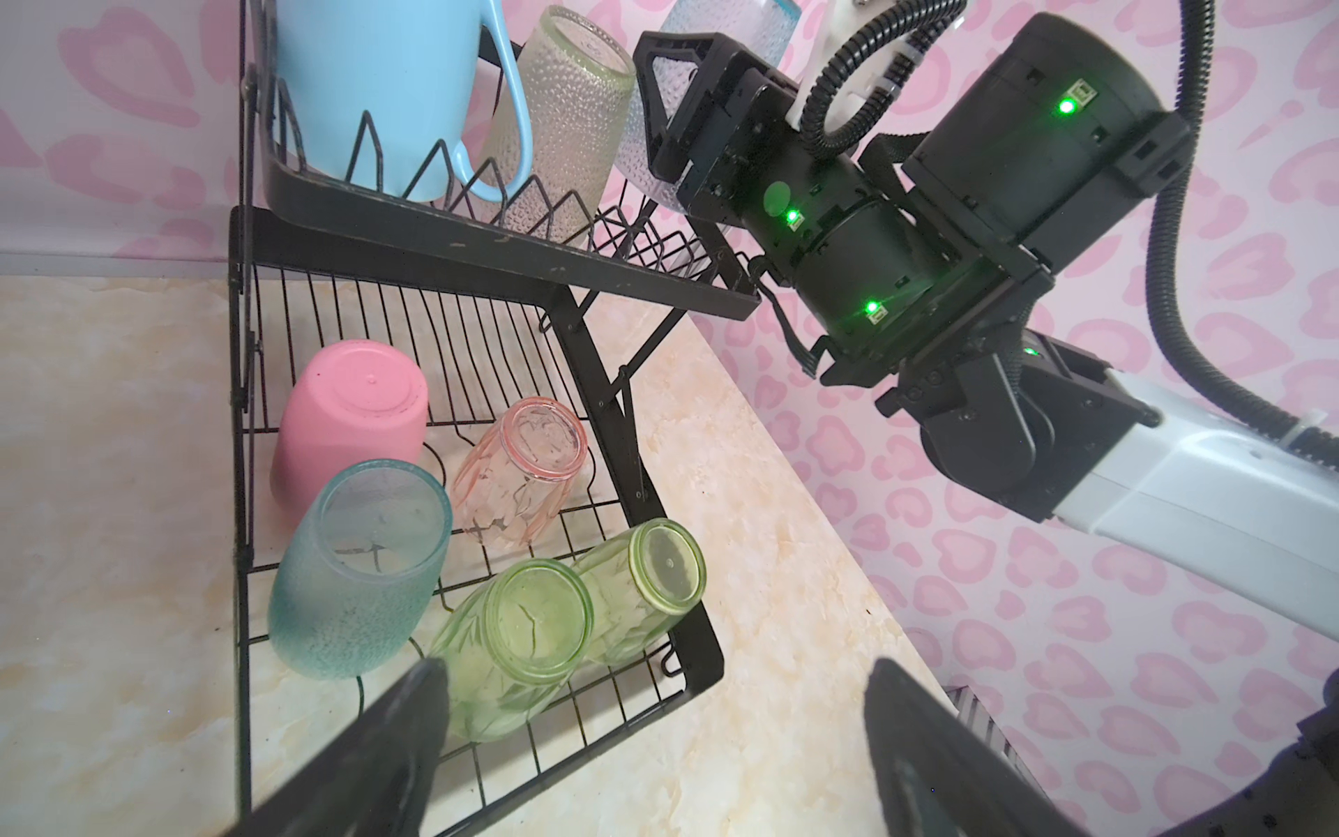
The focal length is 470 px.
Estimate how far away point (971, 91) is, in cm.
17.2
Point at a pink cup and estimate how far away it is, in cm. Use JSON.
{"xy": [356, 413], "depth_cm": 24.3}
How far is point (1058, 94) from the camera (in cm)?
15.2
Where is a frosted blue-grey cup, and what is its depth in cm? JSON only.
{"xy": [360, 568], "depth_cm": 19.8}
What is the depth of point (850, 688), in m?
0.52
